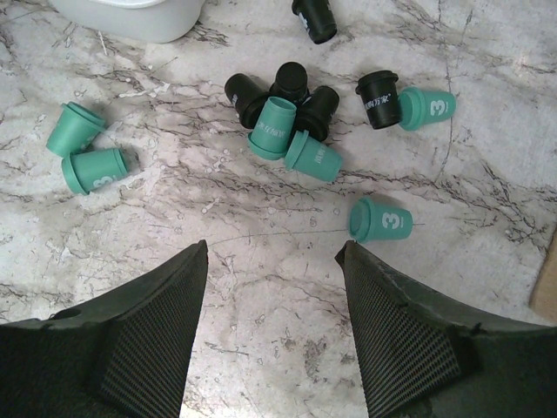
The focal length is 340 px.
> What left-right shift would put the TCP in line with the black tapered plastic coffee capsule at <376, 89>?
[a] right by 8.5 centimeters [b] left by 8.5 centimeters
[a]
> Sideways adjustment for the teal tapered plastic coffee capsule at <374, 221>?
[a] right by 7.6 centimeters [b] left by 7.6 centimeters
[a]
